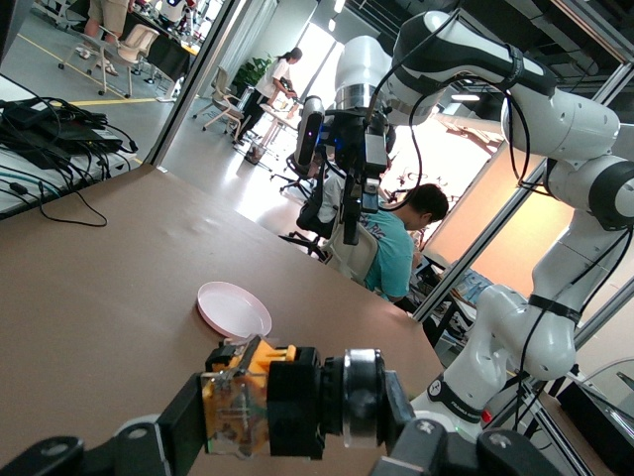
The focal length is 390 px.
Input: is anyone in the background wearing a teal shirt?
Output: Yes, the seated person with dark hair is wearing one.
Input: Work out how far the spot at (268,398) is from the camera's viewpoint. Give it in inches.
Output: 5
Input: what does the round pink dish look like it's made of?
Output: Probably plastic or ceramic
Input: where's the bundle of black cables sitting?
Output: It's on the white table at the left.
